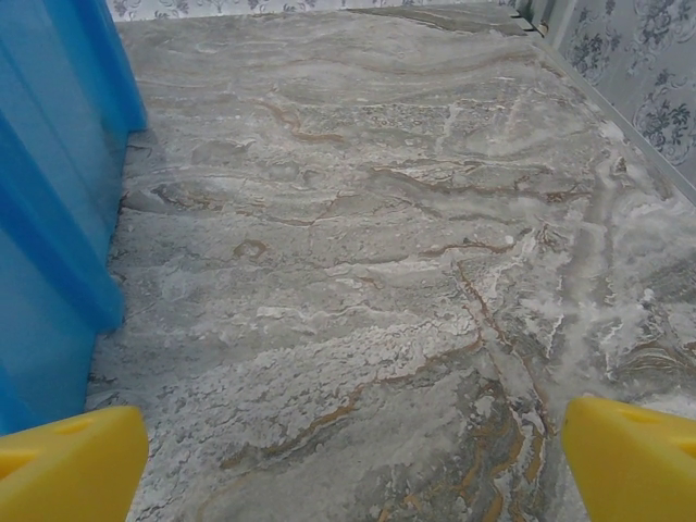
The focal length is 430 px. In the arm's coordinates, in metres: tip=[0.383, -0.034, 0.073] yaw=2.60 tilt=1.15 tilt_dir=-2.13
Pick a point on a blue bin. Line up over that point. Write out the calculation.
Blue bin: at (44, 196)
Where the gripper would land: (351, 486)
Offset right in the picture ≈ -0.093 m
Offset up in the picture ≈ 0.065 m
Picture right, in the arm's axes = (cos(yaw), sin(yaw)) = (cos(2.60), sin(2.60)) = (-0.857, 0.516)
Picture up, in the arm's axes = (-sin(yaw), cos(yaw)) = (-0.516, -0.857)
Move = offset right × picture right + offset up × picture up = -0.093 × (-0.857, 0.516) + 0.065 × (-0.516, -0.857) = (0.046, -0.104) m
New position = tip + move = (0.383, -0.034) + (0.046, -0.104) = (0.429, -0.138) m
Distance to move = √(0.046² + (-0.104)²) = 0.114 m
Already lined up (within 0.02 m)? 0.114 ≥ 0.02, so no
